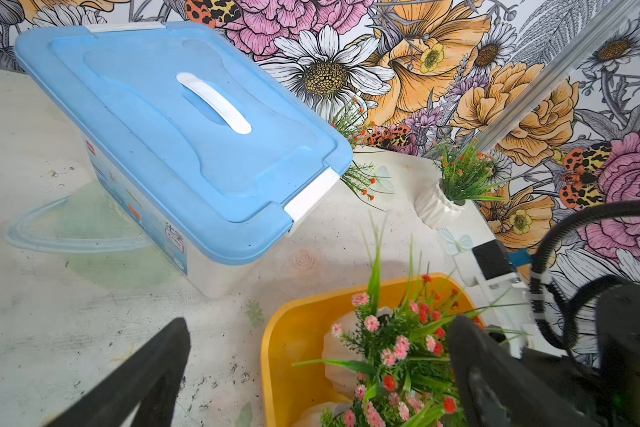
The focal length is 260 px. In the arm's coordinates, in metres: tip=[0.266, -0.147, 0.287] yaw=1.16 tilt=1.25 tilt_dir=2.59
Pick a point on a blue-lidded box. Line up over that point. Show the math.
Blue-lidded box: at (217, 159)
Going straight down, the gripper lands at: (223, 411)
Offset right in the image ≈ -0.069 m
Offset up in the image ≈ 0.172 m
Image right, in the arm's axes = (cos(yaw), sin(yaw)) = (cos(1.16), sin(1.16)) = (0.399, 0.917)
Image up, in the arm's axes = (-sin(yaw), cos(yaw)) = (-0.917, 0.399)
Move = offset right * image right + offset up * image up = -0.069 * (0.399, 0.917) + 0.172 * (-0.917, 0.399) = (-0.185, 0.005) m
Goal = tip + move = (0.266, -0.147) + (-0.185, 0.005) = (0.081, -0.142) m
Length of the move = sqrt((-0.185)^2 + 0.005^2) = 0.185 m
Already lined up (within 0.02 m)? 0.185 >= 0.02, so no
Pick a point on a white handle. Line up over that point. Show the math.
White handle: at (201, 88)
Going straight down, the gripper lands at: (223, 411)
Offset right in the image ≈ -0.113 m
Offset up in the image ≈ 0.269 m
Image right, in the arm's axes = (cos(yaw), sin(yaw)) = (cos(1.16), sin(1.16)) = (0.399, 0.917)
Image up, in the arm's axes = (-sin(yaw), cos(yaw)) = (-0.917, 0.399)
Move = offset right * image right + offset up * image up = -0.113 * (0.399, 0.917) + 0.269 * (-0.917, 0.399) = (-0.292, 0.004) m
Goal = tip + move = (0.266, -0.147) + (-0.292, 0.004) = (-0.026, -0.143) m
Length of the move = sqrt((-0.292)^2 + 0.004^2) = 0.292 m
Already lined up (within 0.02 m)? 0.292 >= 0.02, so no
